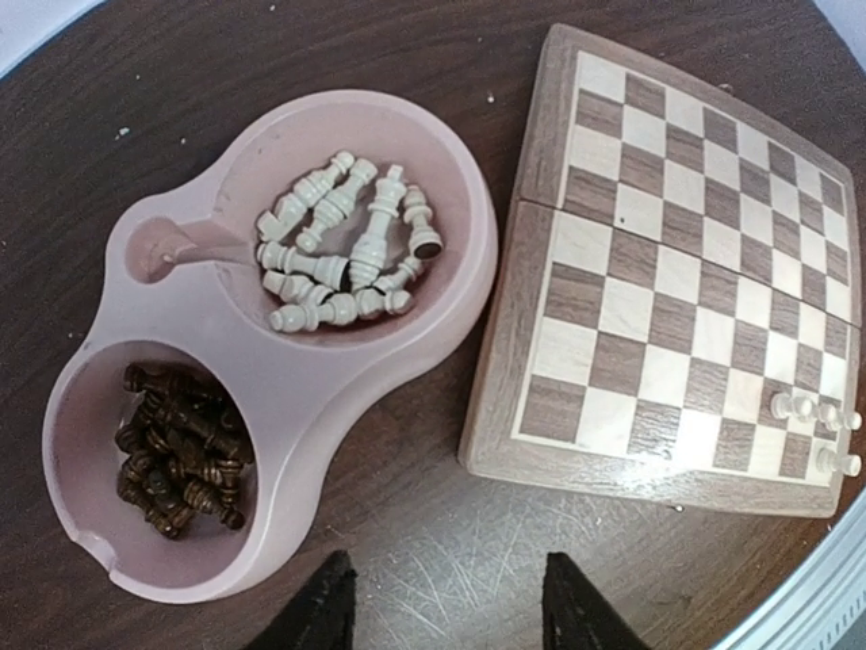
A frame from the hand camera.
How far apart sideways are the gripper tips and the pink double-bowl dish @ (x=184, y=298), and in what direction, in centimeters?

12.1 cm to the left, more or less.

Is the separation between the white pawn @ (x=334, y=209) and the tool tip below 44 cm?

Yes

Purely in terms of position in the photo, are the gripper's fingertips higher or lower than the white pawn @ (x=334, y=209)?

In the photo, the gripper's fingertips appear lower than the white pawn @ (x=334, y=209).

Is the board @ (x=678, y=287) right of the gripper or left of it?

Right, I think.

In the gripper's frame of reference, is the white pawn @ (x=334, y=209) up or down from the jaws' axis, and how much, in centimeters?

You'd move 5.5 cm up.

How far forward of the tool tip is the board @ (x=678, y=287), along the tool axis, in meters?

The board @ (x=678, y=287) is 0.164 m ahead.

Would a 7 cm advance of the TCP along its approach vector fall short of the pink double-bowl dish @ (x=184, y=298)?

Yes

